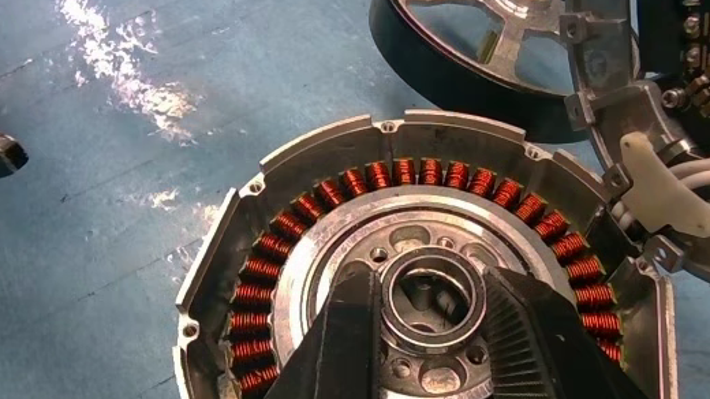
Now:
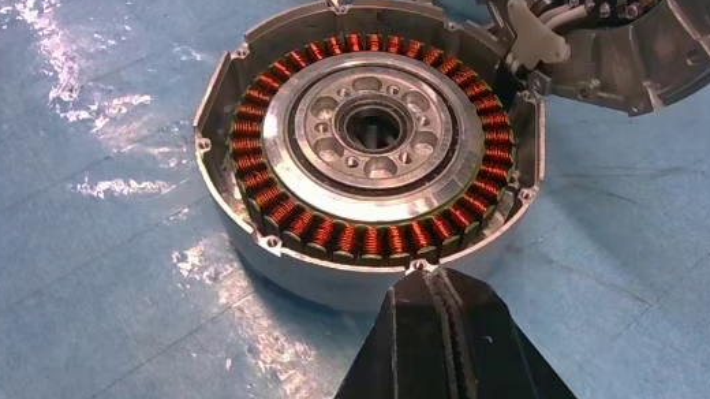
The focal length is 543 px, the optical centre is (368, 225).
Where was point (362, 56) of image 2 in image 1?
[413, 193]
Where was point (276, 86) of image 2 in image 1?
[298, 233]
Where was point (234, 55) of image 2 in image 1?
[245, 191]
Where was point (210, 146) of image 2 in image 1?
[199, 332]
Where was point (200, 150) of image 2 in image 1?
[184, 339]
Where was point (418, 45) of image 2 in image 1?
[488, 176]
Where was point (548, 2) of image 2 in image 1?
[687, 147]
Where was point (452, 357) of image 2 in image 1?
on the gripper
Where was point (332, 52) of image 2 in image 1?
[374, 185]
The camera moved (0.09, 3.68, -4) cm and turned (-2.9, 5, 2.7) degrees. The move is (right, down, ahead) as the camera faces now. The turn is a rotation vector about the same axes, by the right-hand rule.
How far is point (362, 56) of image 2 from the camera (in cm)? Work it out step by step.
Match in image 1: (413, 193)
Lens distortion: small
Corrected for the turn = (413, 193) rotated by (2.9, -5, -2.7) degrees = (363, 164)
Parallax in y = 164 − 56 = 108 px
Pixels from centre = 164 − 225 = -61 px
Depth = (focal length × move down − pixels from centre × move ahead) / parallax = (543 × 3.68 − (-61) × (-4)) / 108 = (1998.24 − 244) / 108 = 1754.24 / 108 = 16.2 cm
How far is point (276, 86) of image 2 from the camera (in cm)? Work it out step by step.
Match in image 1: (298, 233)
Lens distortion: small
Corrected for the turn = (298, 233) rotated by (2.9, -5, -2.7) degrees = (249, 210)
Parallax in y = 210 − 86 = 124 px
Pixels from centre = 210 − 225 = -15 px
Depth = (focal length × move down − pixels from centre × move ahead) / parallax = (543 × 3.68 − (-15) × (-4)) / 124 = (1998.24 − 60) / 124 = 1938.24 / 124 = 15.6 cm
